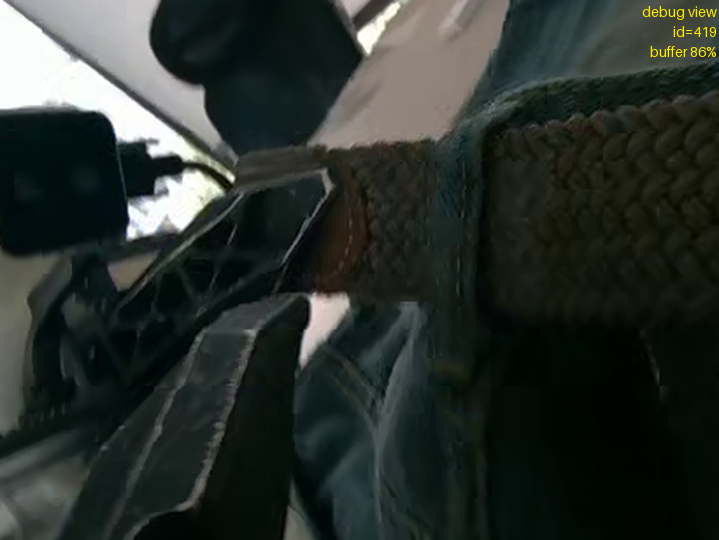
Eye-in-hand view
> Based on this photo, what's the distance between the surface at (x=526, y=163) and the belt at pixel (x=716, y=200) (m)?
0.028
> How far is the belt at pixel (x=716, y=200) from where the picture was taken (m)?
0.070
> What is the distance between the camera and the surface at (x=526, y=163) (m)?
0.092
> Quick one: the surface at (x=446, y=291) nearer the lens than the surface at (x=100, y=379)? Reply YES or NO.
YES
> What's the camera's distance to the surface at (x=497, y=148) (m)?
0.097
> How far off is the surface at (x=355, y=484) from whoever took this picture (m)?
0.272
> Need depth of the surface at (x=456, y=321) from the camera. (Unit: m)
0.105
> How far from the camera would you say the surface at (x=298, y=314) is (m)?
0.111
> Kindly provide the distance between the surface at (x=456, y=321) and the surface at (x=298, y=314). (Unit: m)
0.025
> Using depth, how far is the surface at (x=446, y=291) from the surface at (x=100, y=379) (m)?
0.107
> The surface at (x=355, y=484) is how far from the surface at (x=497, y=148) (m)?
0.203
